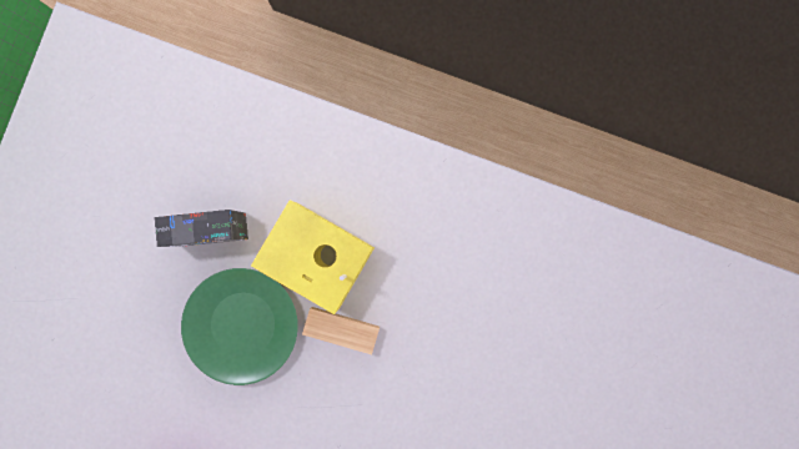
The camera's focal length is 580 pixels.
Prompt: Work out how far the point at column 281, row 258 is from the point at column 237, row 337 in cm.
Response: about 13.1 cm

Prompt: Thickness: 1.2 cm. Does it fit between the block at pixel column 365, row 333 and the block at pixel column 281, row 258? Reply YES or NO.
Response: NO

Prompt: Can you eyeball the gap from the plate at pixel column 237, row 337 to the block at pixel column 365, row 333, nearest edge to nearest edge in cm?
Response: about 0.6 cm

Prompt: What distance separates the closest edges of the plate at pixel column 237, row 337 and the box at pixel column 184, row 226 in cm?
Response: about 3.3 cm

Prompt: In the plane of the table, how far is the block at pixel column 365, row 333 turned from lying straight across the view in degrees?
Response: about 16°

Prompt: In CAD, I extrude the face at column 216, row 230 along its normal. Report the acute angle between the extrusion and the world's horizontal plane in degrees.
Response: about 90°

